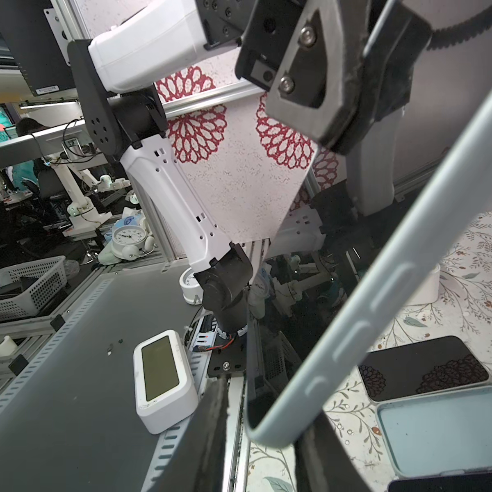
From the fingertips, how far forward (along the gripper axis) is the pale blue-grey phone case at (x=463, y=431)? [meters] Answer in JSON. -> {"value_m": 0.12}
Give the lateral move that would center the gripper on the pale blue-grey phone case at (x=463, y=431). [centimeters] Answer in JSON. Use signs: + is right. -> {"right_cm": 22}
